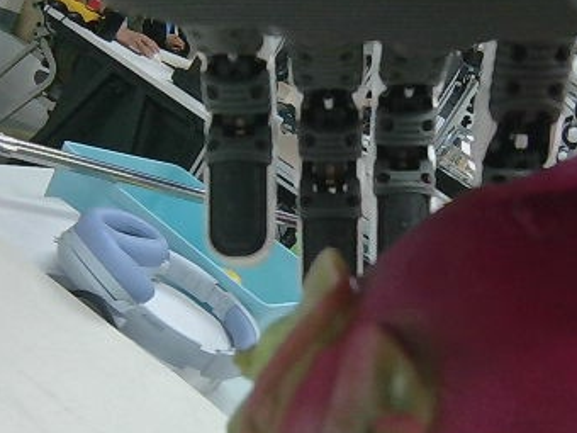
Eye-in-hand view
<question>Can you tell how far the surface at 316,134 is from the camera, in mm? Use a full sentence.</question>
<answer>The surface at 316,134 sits 199mm from the camera.</answer>
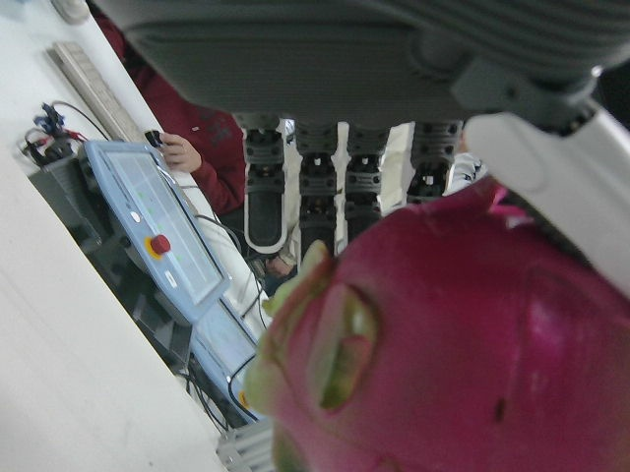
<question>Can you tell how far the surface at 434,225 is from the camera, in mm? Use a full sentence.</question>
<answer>The surface at 434,225 sits 99mm from the camera.</answer>
